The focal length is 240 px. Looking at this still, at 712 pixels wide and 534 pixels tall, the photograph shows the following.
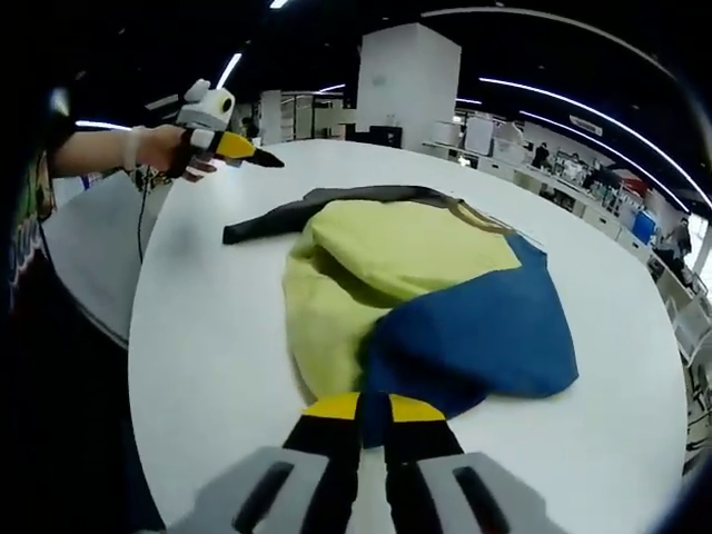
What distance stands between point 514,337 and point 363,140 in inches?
117.77

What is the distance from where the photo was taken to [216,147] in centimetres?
18.2

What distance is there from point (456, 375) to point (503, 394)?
5.1cm

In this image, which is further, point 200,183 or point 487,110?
point 487,110

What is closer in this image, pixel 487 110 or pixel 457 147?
pixel 457 147

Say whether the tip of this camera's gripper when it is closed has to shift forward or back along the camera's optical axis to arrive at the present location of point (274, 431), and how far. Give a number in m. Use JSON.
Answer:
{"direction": "back", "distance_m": 0.023}

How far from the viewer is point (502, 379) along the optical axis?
0.393 ft

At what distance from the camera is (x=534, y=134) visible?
12.049ft

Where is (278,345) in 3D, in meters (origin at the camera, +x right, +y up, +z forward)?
(-0.063, -0.042, 0.151)

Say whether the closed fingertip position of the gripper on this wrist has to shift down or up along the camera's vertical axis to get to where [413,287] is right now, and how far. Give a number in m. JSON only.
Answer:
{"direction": "up", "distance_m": 0.053}

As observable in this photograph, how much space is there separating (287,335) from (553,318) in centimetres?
23.7

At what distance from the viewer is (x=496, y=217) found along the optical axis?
39.4 cm

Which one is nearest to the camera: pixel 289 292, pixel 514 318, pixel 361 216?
pixel 514 318

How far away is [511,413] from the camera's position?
11.6cm

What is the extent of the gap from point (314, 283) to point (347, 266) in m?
0.033

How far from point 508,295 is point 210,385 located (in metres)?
0.216

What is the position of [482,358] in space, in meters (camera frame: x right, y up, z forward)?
(0.065, -0.043, 0.120)

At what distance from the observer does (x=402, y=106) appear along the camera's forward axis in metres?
2.098

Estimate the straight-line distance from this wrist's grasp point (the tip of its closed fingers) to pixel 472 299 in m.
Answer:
0.070

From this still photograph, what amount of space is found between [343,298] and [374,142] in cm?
279.3

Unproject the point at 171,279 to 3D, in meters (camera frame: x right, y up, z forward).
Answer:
(-0.221, 0.005, 0.194)

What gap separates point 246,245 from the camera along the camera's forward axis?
253mm

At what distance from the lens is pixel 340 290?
0.591 ft

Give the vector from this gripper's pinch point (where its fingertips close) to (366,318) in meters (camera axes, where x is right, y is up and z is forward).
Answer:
(-0.013, 0.035, 0.014)

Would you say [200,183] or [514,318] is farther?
[200,183]

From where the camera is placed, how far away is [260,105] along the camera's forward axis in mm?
4009

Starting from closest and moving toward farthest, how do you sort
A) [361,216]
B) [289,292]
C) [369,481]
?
[369,481] < [289,292] < [361,216]
